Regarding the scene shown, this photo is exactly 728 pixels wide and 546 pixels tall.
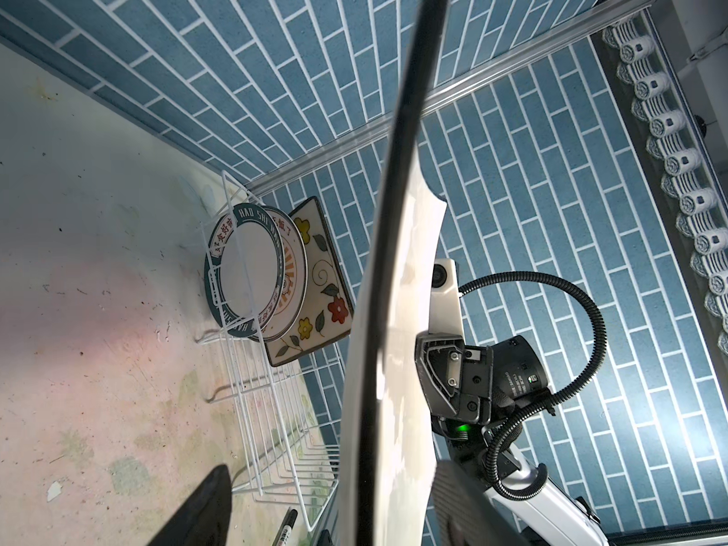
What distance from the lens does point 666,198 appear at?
70.6cm

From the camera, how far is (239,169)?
0.723 meters

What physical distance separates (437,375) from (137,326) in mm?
330

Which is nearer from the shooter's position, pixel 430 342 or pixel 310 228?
pixel 430 342

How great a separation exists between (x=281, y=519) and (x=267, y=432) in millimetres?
126

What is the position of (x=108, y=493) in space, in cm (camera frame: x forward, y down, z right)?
(23.5, 18.2, -22.8)

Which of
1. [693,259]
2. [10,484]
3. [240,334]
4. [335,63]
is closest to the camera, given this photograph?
[10,484]

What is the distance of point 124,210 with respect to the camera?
0.365 metres

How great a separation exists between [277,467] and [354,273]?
17.14 inches

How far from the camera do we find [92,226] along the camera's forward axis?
12.41 inches

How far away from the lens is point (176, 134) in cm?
53.8

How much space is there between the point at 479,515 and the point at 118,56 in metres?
0.552

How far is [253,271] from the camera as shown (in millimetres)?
425

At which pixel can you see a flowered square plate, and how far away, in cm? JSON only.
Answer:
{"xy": [322, 288], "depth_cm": 47.3}

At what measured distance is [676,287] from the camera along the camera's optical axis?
69.4 centimetres

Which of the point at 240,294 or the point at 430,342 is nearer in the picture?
the point at 430,342

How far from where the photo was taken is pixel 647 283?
70.2 centimetres

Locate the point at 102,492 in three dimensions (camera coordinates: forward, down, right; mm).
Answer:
(231, 179, -231)
